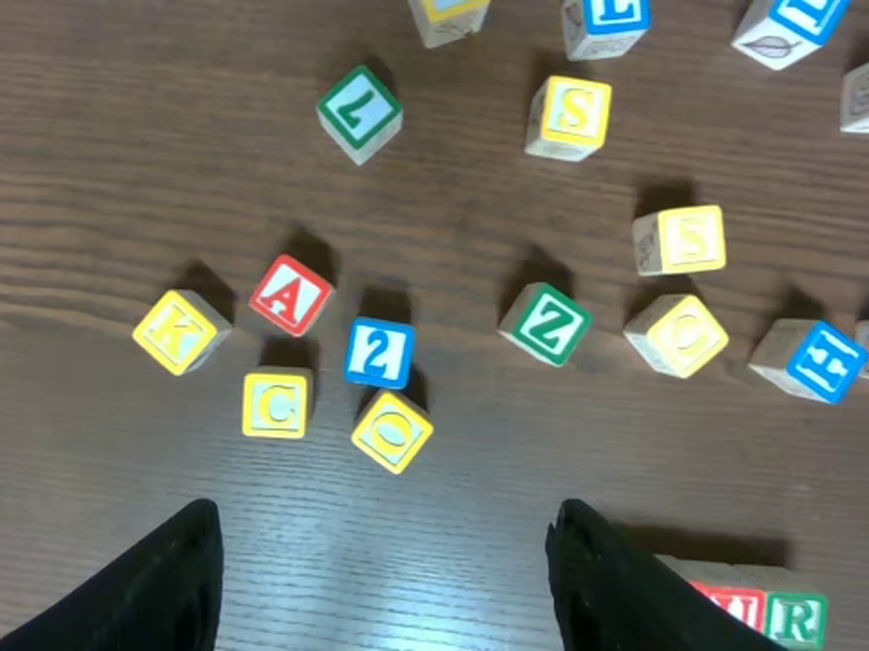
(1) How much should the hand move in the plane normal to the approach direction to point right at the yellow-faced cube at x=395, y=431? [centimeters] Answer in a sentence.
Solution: The sideways and vertical offset from the gripper's axis to the yellow-faced cube at x=395, y=431 is 0.8 cm to the right and 9.6 cm down.
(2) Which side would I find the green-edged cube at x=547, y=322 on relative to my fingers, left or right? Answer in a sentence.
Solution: The green-edged cube at x=547, y=322 lies to the gripper's right.
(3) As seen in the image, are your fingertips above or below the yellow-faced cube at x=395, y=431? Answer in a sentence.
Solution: In the image, the fingertips are below the yellow-faced cube at x=395, y=431.
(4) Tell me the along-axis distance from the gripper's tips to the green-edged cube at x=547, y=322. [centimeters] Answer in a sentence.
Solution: The gripper's remaining advance to be level with the green-edged cube at x=547, y=322 is 17.9 cm.
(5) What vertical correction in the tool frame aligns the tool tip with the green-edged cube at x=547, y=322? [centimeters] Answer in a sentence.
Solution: In the end effector's frame, the vertical correction needed to align with the green-edged cube at x=547, y=322 is 4.9 cm down.
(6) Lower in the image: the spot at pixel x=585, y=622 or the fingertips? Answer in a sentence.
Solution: In the image, the spot at pixel x=585, y=622 appears lower than the fingertips.
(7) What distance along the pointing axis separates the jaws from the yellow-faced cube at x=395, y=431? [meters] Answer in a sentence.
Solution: The axial distance from the jaws to the yellow-faced cube at x=395, y=431 is 0.158 m.
